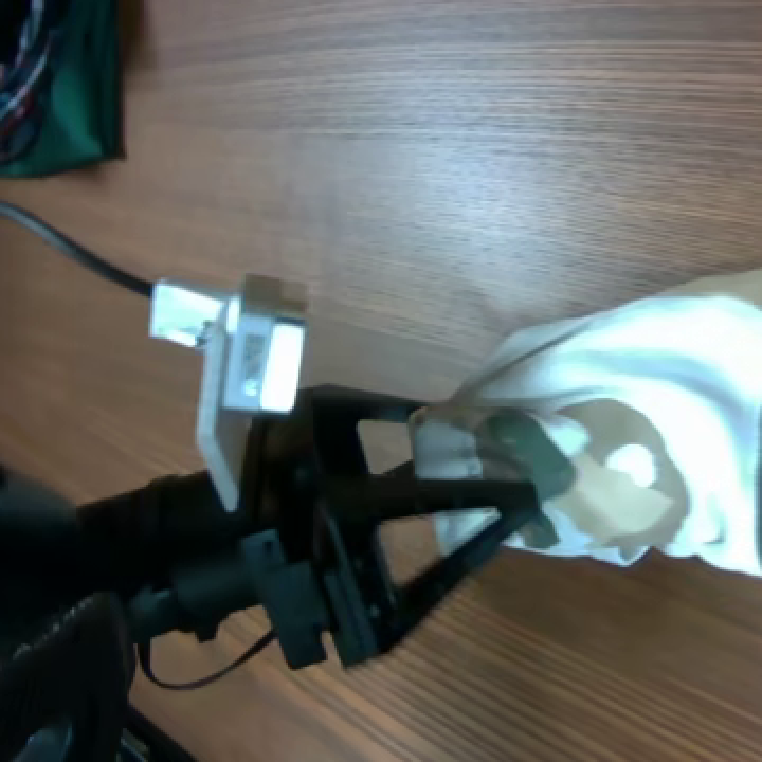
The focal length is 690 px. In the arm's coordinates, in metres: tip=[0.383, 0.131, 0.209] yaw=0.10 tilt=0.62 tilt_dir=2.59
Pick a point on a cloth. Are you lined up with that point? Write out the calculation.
Cloth: at (716, 432)
Going straight down, the gripper lands at: (727, 444)
Error right in the picture ~ -0.004 m
Error up in the picture ~ 0.003 m
Picture right, in the arm's axes = (cos(yaw), sin(yaw)) = (cos(0.10), sin(0.10)) = (0.995, 0.100)
Picture up, in the arm's axes = (-sin(yaw), cos(yaw)) = (-0.100, 0.995)
Move = error right * picture right + error up * picture up = -0.004 * (0.995, 0.100) + 0.003 * (-0.100, 0.995) = (-0.004, 0.003) m
Goal = tip + move = (0.383, 0.131) + (-0.004, 0.003) = (0.379, 0.134) m
Length of the move = sqrt((-0.004)**2 + 0.003**2) = 0.005 m
Lined up (within 0.02 m)? 0.005 < 0.02, so yes
